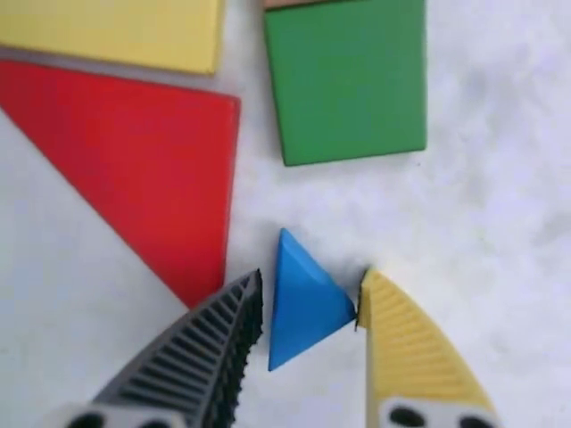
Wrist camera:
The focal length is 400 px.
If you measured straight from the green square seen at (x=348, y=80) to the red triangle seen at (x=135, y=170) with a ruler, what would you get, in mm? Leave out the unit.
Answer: 61
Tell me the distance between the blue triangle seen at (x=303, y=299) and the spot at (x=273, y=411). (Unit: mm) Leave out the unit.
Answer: 57
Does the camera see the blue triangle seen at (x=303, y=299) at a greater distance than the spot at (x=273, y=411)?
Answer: no
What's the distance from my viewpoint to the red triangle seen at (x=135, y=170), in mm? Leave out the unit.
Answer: 110
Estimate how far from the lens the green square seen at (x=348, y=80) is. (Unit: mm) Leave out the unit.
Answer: 93
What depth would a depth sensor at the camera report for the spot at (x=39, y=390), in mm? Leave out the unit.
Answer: 149
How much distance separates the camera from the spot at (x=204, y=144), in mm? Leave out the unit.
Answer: 105
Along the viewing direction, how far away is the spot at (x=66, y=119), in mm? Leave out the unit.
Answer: 106
